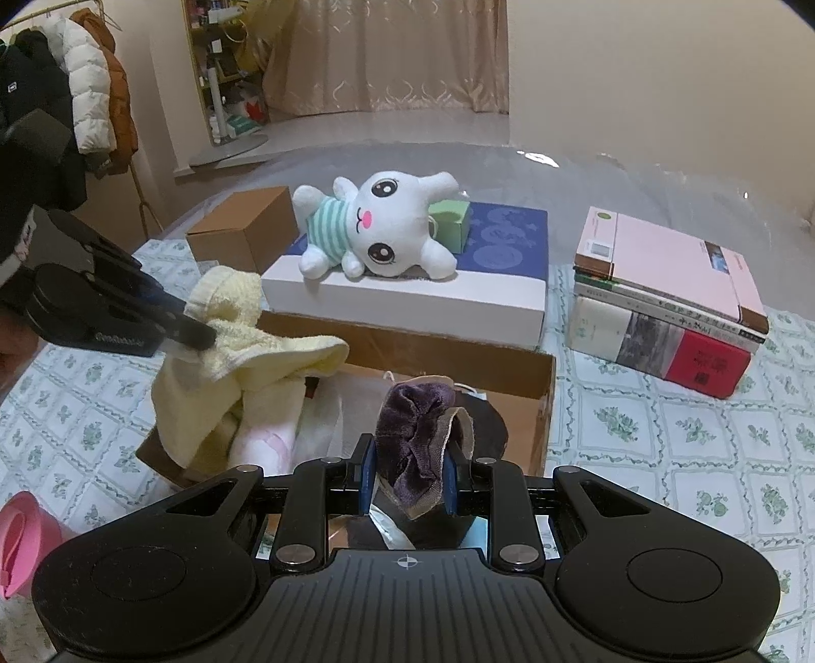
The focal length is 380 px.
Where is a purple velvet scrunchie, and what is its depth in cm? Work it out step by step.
Pixel: (411, 408)
Edge pixels: (399, 500), (421, 383)
Size in the image = √((421 − 399)² + (500 − 383)²) = 119 px
Actual size ≈ 4.3 cm
Depth = focal length × actual size / size in the image = 380 × 4.3 / 119 = 13.7 cm
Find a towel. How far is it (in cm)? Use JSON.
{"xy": [253, 369], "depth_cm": 26.2}
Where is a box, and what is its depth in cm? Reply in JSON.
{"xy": [253, 226], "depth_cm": 51.8}
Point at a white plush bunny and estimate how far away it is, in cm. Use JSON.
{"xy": [375, 226], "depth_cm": 39.2}
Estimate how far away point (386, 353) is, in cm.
38.7
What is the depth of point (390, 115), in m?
1.574
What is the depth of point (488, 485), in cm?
9.3
